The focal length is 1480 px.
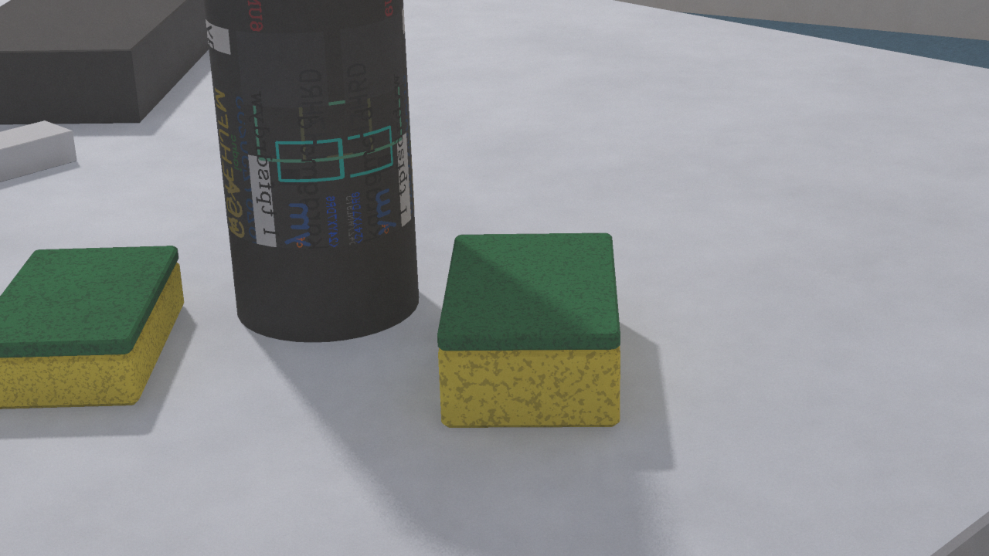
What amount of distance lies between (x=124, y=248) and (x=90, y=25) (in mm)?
349

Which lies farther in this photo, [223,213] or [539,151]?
[539,151]

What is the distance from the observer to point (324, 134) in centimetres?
55.2

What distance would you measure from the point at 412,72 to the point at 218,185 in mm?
230

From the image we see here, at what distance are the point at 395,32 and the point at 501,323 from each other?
12.7 centimetres

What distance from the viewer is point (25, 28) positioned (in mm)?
911

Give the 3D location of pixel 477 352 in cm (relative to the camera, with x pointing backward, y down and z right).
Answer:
(-50.4, 2.5, -0.6)

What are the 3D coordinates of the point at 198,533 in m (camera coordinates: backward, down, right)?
(-0.459, 0.079, -0.092)

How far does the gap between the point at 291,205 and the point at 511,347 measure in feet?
0.38

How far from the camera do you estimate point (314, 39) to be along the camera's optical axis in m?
0.54

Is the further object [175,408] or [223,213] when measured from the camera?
[223,213]

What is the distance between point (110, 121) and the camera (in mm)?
871

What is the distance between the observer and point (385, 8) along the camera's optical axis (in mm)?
552

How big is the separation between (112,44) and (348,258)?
360mm

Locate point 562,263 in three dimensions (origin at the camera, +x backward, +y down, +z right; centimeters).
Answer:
(-55.7, -0.5, 2.5)

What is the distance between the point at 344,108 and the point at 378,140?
0.068 ft

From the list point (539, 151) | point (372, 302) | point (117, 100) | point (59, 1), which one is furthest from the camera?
point (59, 1)

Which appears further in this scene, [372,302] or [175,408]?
[372,302]

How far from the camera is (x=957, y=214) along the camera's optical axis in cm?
69.4

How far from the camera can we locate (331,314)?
0.58 metres

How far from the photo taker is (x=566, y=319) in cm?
51.1

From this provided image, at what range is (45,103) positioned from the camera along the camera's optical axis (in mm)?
868

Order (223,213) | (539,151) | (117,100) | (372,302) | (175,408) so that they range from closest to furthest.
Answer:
1. (175,408)
2. (372,302)
3. (223,213)
4. (539,151)
5. (117,100)
